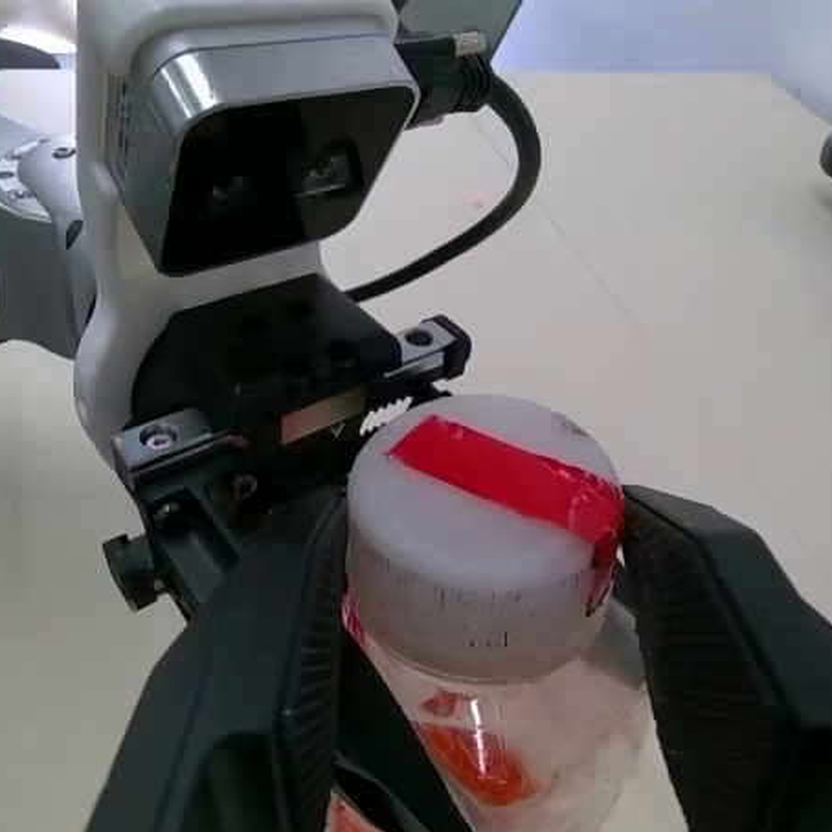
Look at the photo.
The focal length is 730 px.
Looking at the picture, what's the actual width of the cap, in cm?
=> 3.3cm
